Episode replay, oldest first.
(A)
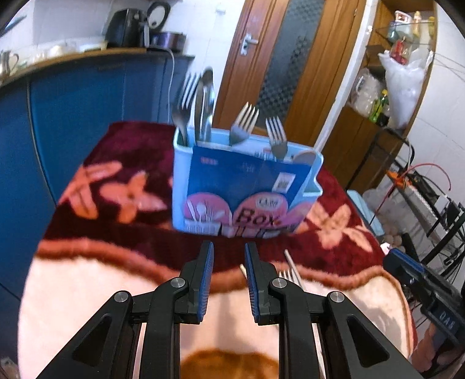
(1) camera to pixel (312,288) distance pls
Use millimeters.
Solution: 198mm
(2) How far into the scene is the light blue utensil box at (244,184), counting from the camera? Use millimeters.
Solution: 185mm
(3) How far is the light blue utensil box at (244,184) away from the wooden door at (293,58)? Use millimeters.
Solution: 1386mm
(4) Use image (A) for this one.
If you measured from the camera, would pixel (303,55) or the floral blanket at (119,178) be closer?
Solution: the floral blanket at (119,178)
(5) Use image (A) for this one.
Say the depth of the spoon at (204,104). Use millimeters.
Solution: 189mm
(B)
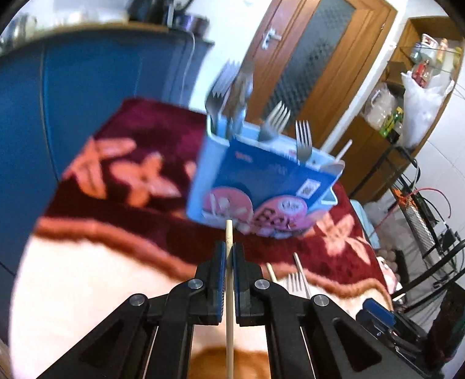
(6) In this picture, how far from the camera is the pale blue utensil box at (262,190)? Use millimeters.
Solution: 185mm
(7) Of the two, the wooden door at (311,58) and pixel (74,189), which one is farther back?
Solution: the wooden door at (311,58)
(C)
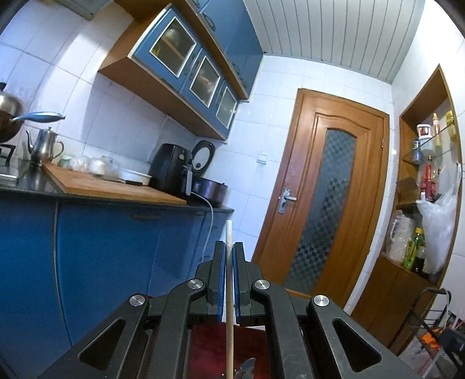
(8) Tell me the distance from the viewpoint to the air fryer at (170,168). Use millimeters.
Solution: 1020mm
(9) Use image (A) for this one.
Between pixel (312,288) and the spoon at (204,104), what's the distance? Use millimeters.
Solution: 251mm
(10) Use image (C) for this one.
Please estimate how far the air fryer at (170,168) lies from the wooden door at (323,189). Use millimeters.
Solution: 1055mm
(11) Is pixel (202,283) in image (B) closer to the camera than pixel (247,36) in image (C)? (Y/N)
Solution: Y
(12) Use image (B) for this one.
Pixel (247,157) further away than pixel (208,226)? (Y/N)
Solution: N
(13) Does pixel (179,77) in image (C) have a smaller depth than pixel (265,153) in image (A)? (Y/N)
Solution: N
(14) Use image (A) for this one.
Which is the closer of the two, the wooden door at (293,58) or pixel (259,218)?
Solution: pixel (259,218)
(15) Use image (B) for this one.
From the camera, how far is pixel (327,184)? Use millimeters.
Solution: 188mm
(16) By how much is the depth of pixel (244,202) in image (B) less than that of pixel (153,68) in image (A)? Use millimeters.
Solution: 608mm
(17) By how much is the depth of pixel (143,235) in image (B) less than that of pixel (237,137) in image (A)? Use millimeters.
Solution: 44mm
